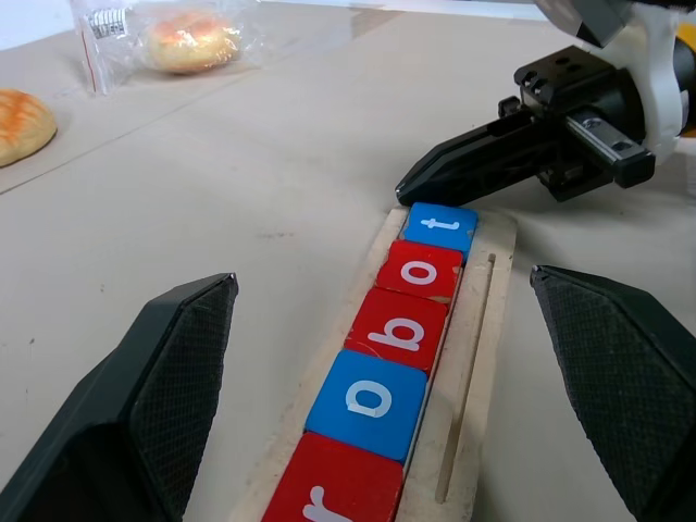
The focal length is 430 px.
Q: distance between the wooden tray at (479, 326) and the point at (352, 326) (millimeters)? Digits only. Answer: 42
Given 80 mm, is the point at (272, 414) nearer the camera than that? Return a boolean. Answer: False
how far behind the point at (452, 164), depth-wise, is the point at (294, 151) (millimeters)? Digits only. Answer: 67
